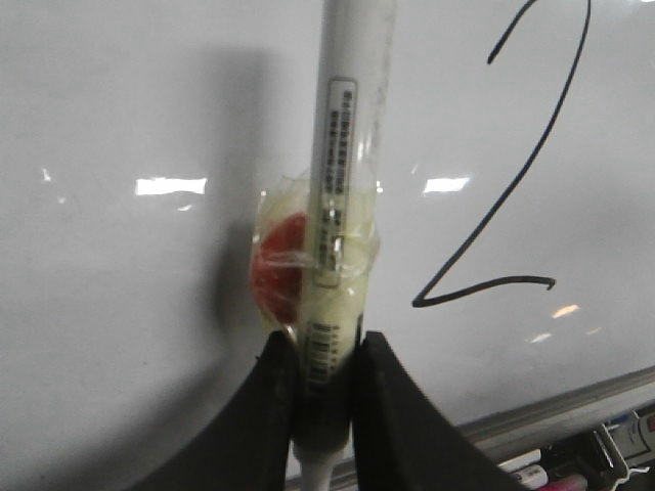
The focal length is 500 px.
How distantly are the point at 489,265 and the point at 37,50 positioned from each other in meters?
0.162

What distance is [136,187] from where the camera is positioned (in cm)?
12.5

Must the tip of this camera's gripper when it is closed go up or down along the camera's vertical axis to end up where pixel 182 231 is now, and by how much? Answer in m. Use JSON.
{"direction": "up", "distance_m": 0.031}

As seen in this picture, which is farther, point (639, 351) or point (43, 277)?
point (639, 351)

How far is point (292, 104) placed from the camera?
14.4 centimetres

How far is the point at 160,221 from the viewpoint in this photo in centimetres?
12.9

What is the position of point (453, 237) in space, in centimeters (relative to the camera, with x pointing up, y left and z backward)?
(-0.5, -4.6, -18.5)

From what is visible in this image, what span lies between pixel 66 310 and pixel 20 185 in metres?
0.031

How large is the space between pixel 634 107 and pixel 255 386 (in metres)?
0.225

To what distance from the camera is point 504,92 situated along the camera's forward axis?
18.7 centimetres

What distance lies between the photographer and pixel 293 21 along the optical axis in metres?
0.140

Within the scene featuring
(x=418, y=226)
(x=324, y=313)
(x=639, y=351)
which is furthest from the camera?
(x=639, y=351)

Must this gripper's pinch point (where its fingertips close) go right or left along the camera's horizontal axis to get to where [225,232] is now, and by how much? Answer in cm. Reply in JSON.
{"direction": "left", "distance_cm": 2.8}

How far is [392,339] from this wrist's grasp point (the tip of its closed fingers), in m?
0.065

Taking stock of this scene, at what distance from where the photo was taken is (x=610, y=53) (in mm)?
217

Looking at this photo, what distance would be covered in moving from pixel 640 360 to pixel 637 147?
0.375ft

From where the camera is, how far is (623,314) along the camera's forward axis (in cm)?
25.4

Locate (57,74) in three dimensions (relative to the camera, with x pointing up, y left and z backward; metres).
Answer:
(0.034, 0.060, -0.114)

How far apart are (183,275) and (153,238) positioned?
0.013 m

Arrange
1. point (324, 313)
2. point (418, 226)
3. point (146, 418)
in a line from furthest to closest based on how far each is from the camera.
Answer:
1. point (418, 226)
2. point (146, 418)
3. point (324, 313)

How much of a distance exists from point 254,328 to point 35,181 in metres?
0.068

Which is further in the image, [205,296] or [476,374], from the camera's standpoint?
[476,374]

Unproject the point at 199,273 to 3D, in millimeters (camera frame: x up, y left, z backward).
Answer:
(-13, 35, -136)

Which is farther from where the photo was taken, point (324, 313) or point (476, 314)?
point (476, 314)

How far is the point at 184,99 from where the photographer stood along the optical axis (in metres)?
0.128

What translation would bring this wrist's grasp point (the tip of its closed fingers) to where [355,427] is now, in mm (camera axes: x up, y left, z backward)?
(-8, -6, 12)

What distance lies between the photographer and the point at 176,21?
0.124m
